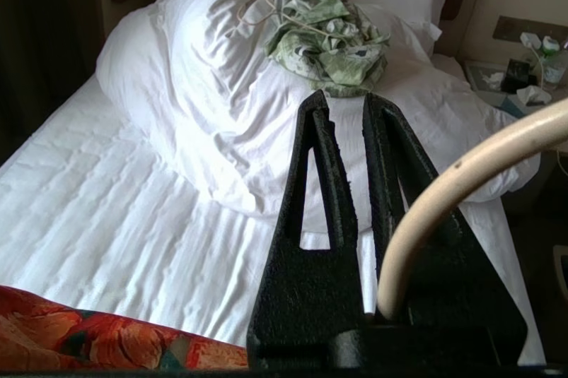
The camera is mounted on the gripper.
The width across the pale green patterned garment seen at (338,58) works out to 264 mm.
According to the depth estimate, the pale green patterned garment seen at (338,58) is 925 mm from the camera.
